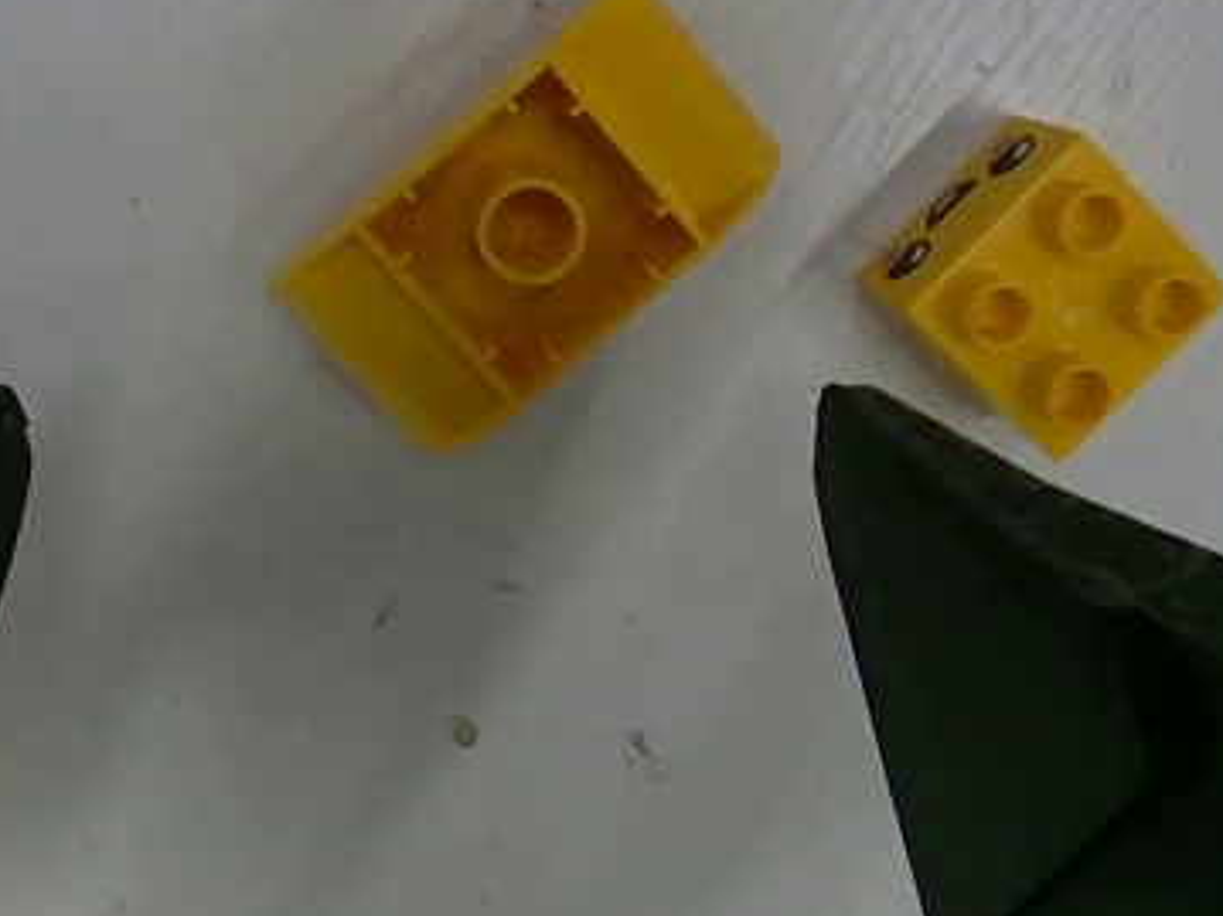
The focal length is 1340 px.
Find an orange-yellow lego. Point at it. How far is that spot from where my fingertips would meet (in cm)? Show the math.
Where the fingertips would meet: pixel (410, 416), depth: about 14.9 cm
Orange-yellow lego: pixel (516, 243), depth: about 16.3 cm
Ahead = object depth - fingertip depth = 16.3 - 14.9 = 1.4 cm
Right of the fingertips: about 1.2 cm
Down from the fingertips: about -2.0 cm
Distance = sqrt(ahead^2 + right^2 + down^2) = sqrt(1.4^2 + 1.2^2 + (-2.0)^2) = 2.7 cm
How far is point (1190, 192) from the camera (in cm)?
18.7
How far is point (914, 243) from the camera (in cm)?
17.9
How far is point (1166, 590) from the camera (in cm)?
8.6
